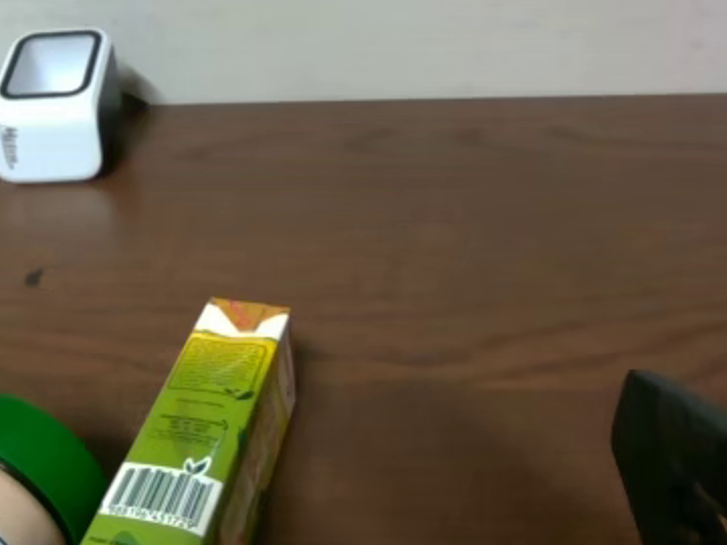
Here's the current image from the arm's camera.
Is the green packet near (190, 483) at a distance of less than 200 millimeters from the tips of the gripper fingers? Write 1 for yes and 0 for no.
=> 1
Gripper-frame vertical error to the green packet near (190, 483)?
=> 98 millimeters down
